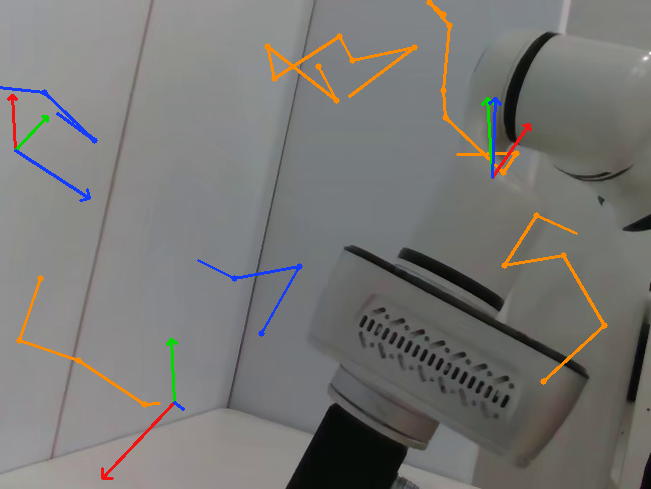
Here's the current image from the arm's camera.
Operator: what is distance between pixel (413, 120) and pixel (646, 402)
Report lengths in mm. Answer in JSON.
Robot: {"value_mm": 1188}
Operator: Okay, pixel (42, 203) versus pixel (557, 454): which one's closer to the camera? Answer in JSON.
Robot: {"value": "pixel (42, 203)"}
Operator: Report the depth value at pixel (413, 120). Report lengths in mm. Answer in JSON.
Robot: {"value_mm": 957}
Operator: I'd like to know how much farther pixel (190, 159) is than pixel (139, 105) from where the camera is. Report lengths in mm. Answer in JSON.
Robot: {"value_mm": 109}
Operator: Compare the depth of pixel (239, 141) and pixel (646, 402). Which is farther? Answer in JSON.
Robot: {"value": "pixel (646, 402)"}
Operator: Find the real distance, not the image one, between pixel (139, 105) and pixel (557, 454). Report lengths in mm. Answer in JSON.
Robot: {"value_mm": 1501}
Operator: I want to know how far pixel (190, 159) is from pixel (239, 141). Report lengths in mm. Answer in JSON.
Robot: {"value_mm": 125}
